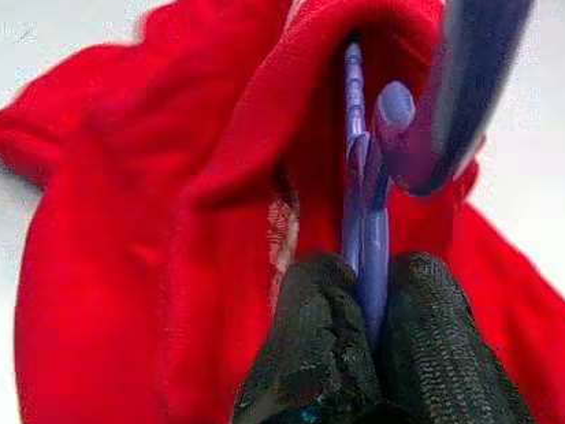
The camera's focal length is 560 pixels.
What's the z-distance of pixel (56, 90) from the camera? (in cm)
The estimated depth of pixel (56, 90) from the camera is 34.7 centimeters.
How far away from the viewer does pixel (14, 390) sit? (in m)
The estimated depth of pixel (14, 390) from the camera is 0.216 meters.
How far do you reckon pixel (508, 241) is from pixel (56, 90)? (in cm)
Pixel (56, 90) lies at a distance from pixel (508, 241) of about 27.6 centimeters.
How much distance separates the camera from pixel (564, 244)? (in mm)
Pixel (564, 244) has a depth from the camera of 291 millimeters.
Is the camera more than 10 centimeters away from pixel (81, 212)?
yes
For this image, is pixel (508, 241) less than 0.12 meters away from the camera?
no
